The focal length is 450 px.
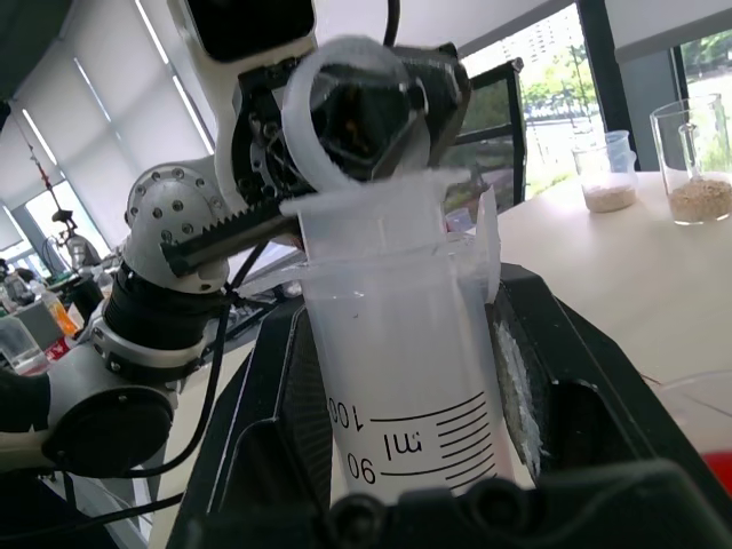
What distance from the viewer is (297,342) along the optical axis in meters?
0.079

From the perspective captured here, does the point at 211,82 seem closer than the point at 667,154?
Yes

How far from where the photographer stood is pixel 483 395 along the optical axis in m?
0.082

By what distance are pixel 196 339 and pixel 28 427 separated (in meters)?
0.101

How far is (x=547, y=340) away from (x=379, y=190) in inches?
1.46

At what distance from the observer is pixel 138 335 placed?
0.246 metres

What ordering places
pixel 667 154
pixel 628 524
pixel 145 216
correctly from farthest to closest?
pixel 667 154 → pixel 145 216 → pixel 628 524

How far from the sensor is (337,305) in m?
0.080

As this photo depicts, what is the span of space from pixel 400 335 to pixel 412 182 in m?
0.027

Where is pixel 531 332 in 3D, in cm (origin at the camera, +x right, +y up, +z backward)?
(2.6, -0.9, -6.8)

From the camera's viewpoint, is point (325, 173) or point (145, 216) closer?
point (325, 173)

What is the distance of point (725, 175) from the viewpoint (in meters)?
0.488

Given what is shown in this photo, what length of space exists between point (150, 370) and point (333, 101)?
0.662 ft

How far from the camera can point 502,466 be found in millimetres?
84

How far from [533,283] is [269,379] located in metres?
0.048

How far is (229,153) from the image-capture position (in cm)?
14.7

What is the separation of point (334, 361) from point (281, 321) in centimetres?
1.2

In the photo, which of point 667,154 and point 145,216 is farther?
point 667,154

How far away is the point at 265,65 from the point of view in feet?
0.468

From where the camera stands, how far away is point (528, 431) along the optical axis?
2.78 inches

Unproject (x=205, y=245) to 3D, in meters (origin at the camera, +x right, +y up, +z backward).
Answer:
(-0.043, 0.008, -0.125)

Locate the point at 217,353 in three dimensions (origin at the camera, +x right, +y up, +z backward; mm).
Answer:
(-95, -53, -300)

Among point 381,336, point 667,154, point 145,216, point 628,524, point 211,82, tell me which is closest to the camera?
point 628,524
